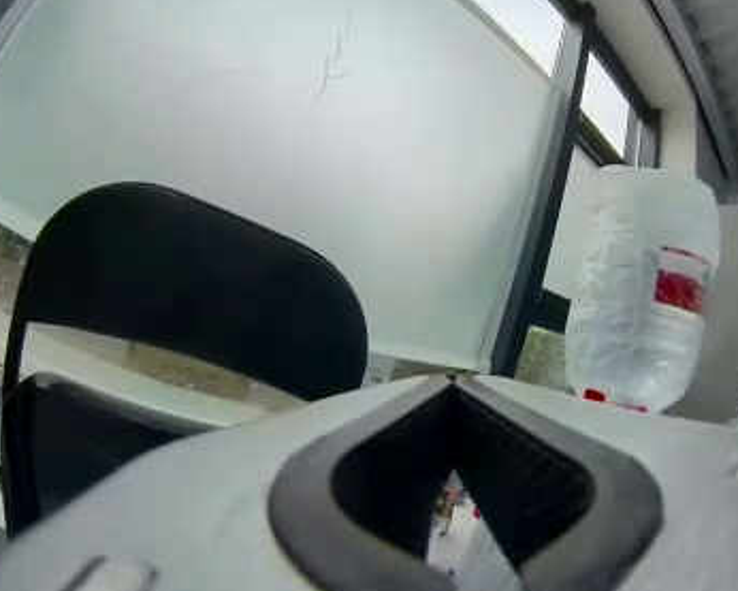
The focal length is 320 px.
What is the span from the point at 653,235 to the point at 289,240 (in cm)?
55.0

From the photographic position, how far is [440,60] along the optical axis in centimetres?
79.8

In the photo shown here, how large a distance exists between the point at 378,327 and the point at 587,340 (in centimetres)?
54.3

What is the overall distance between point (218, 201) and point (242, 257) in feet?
1.286

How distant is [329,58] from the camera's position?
27.43 inches

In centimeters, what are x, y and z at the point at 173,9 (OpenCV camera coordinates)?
(-51.0, -61.8, 54.5)

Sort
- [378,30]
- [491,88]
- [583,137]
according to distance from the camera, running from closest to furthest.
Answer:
[378,30], [491,88], [583,137]

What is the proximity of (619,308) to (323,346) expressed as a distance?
1.451ft

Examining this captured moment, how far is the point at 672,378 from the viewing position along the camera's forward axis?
1.236 ft

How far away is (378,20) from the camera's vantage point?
70.6 centimetres

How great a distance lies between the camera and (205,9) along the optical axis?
0.569m

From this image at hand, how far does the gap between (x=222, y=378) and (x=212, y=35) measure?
0.823 m

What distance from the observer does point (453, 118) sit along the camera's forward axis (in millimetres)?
853

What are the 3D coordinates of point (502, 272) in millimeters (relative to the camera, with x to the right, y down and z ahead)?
(448, -68, 1034)

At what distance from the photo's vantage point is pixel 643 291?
0.388 m

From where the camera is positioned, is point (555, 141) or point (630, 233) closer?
point (630, 233)

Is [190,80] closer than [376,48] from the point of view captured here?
Yes

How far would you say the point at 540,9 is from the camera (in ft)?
2.955

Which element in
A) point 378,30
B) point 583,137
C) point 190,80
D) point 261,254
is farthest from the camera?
point 583,137

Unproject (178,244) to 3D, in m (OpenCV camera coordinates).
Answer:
(-0.220, -0.049, 0.359)

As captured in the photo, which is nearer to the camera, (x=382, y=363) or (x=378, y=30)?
(x=378, y=30)

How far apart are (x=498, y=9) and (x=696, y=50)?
4.202ft

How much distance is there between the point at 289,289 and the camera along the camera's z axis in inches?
16.21
